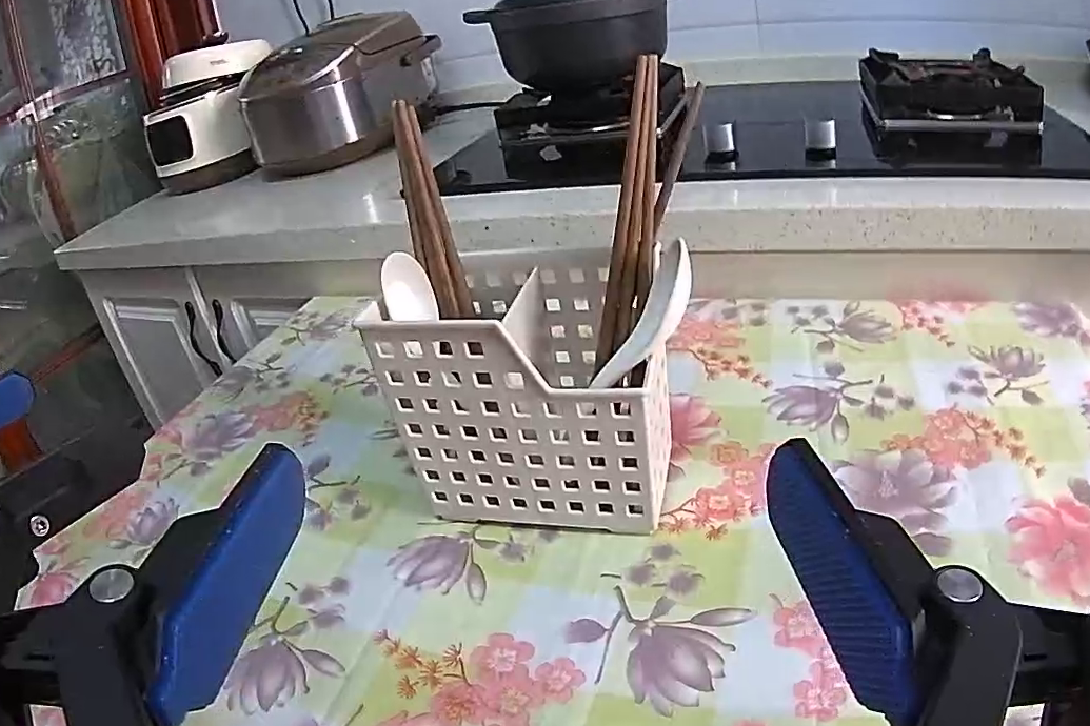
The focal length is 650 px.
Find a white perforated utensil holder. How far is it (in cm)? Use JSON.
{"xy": [499, 420], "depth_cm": 33.2}
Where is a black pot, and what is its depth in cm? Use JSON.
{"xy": [581, 31], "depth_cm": 71.7}
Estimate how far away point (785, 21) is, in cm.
95.1
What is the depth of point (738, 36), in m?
0.992
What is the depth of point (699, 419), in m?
0.435
